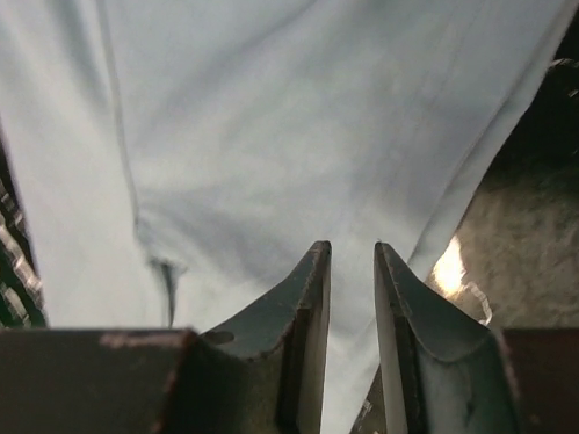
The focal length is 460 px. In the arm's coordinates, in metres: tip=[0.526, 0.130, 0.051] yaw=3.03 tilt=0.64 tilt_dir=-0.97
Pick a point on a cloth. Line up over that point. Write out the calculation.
Cloth: at (231, 89)
Spot straight below the gripper: (396, 206)
Gap right in the picture ≈ -0.072 m
Gap up in the picture ≈ 0.042 m
Picture right, in the arm's axes = (cos(yaw), sin(yaw)) = (cos(3.03), sin(3.03)) = (-0.994, 0.111)
Picture up, in the arm's axes = (-sin(yaw), cos(yaw)) = (-0.111, -0.994)
Move = gap right × picture right + gap up × picture up = -0.072 × (-0.994, 0.111) + 0.042 × (-0.111, -0.994) = (0.067, -0.050) m
New position = tip + move = (0.526, 0.130) + (0.067, -0.050) = (0.593, 0.080) m
Length of the move = √(0.067² + (-0.050)²) = 0.084 m
Already lined up (within 0.02 m)? 0.084 ≥ 0.02, so no
